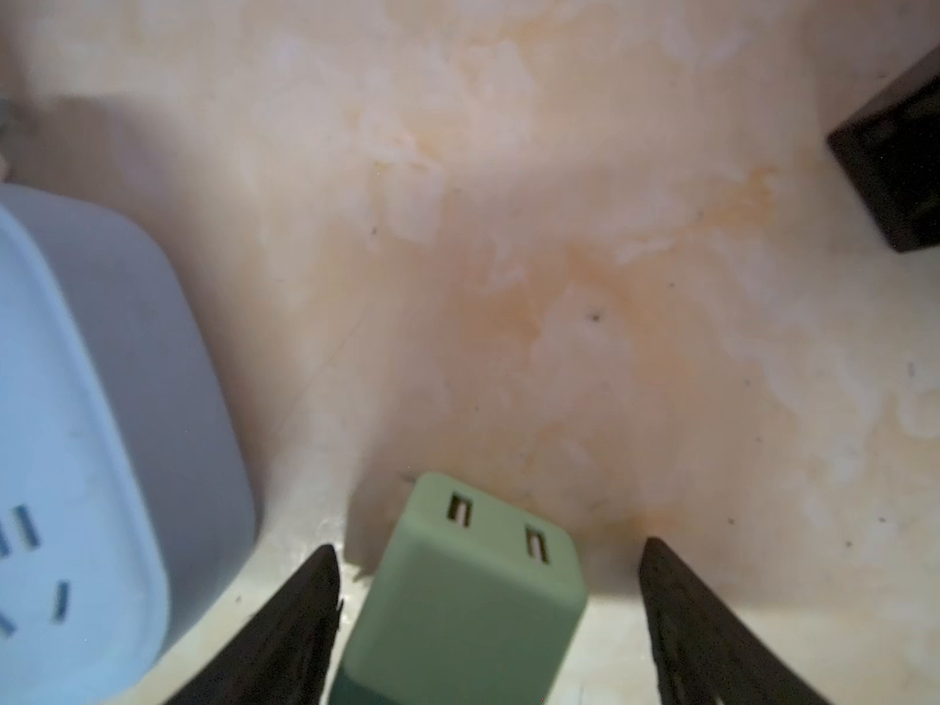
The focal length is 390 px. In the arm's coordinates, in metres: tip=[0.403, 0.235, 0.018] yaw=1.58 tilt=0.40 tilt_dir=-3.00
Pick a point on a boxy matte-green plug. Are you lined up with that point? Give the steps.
Boxy matte-green plug: at (464, 610)
Where the gripper would land: (480, 569)
Error right in the picture ≈ -0.001 m
Error up in the picture ≈ 0.007 m, ignoring height (the point only appears below the landing spot because of the viewpoint)
Picture right, in the arm's axes = (cos(yaw), sin(yaw)) = (cos(1.58), sin(1.58)) = (-0.009, 1.000)
Picture up, in the arm's axes = (-sin(yaw), cos(yaw)) = (-1.000, -0.009)
Move = error right × picture right + error up × picture up = -0.001 × (-0.009, 1.000) + 0.007 × (-1.000, -0.009) = (-0.007, -0.001) m
Goal = tip + move = (0.403, 0.235) + (-0.007, -0.001) = (0.396, 0.234) m
Length of the move = √((-0.007)² + (-0.001)²) = 0.007 m
Lined up (within 0.02 m)? 0.007 < 0.02, so yes
